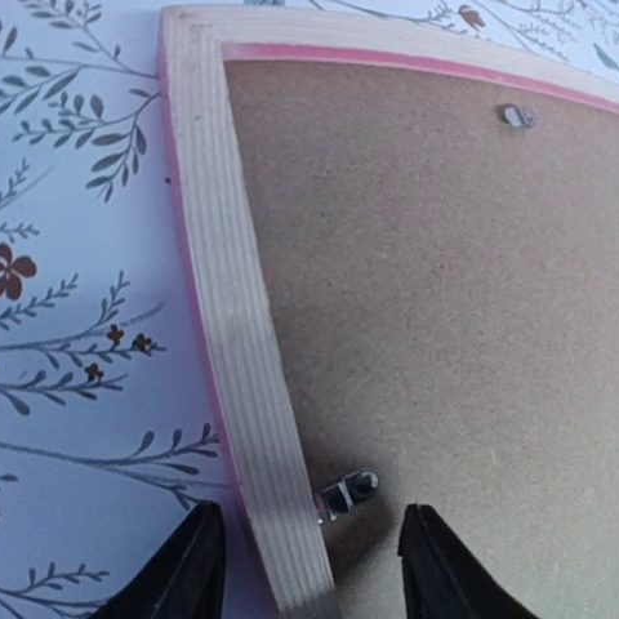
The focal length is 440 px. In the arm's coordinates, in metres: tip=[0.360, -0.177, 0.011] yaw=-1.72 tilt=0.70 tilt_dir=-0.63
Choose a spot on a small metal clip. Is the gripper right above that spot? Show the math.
Small metal clip: at (357, 486)
Going straight down, the gripper lands at: (313, 526)
Offset right in the picture ≈ 0.013 m
Offset up in the picture ≈ 0.008 m
Picture right, in the arm's axes = (cos(yaw), sin(yaw)) = (cos(-1.72), sin(-1.72)) = (-0.149, -0.989)
Picture up, in the arm's axes = (-sin(yaw), cos(yaw)) = (0.989, -0.149)
Move = offset right × picture right + offset up × picture up = 0.013 × (-0.149, -0.989) + 0.008 × (0.989, -0.149) = (0.006, -0.014) m
Goal = tip + move = (0.360, -0.177) + (0.006, -0.014) = (0.366, -0.191) m
Distance to move = √(0.006² + (-0.014)²) = 0.015 m
Lined up (within 0.02 m)? 0.015 < 0.02, so yes
